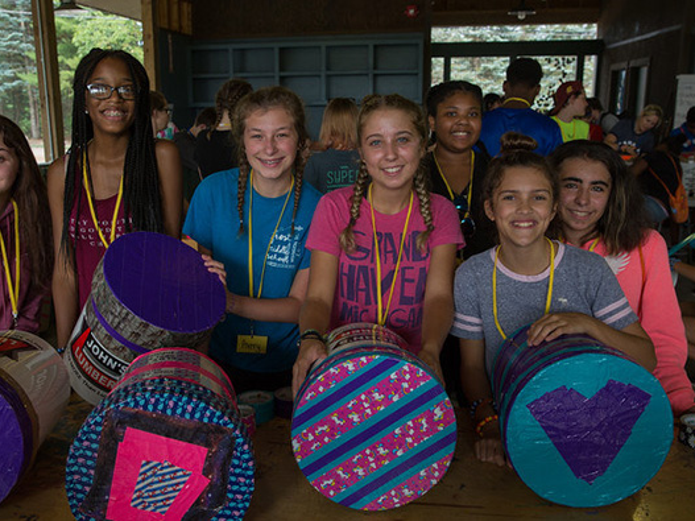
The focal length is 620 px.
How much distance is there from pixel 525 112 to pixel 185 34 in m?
7.17

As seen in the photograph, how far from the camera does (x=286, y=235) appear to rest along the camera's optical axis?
6.07 feet

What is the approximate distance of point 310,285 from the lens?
167cm

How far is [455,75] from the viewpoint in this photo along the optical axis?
13.5 meters

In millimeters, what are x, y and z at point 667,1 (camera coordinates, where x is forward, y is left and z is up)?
(10375, -5110, 4139)

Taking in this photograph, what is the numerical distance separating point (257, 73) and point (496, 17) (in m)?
6.28

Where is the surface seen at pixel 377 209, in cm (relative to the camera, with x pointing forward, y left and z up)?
(174, -8, 14)

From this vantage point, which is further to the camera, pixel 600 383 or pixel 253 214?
pixel 253 214

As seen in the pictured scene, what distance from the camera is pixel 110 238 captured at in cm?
188

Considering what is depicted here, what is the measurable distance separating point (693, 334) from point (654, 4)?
29.9ft

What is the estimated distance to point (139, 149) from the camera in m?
1.92

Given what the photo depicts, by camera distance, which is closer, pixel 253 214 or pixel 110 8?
pixel 253 214

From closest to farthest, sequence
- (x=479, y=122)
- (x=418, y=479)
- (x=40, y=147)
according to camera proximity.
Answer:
(x=418, y=479)
(x=479, y=122)
(x=40, y=147)

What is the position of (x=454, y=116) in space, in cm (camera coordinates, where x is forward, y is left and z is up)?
(248, -42, 56)

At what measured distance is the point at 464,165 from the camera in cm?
250

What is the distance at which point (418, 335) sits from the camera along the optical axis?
5.69 ft

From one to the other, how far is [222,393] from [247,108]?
3.20ft

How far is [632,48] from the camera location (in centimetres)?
1186

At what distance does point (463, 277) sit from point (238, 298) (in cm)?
62

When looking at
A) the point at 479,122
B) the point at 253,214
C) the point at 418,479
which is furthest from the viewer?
the point at 479,122

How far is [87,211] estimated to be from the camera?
187 centimetres

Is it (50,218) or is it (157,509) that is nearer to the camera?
(157,509)

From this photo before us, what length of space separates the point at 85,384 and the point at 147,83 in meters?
1.03
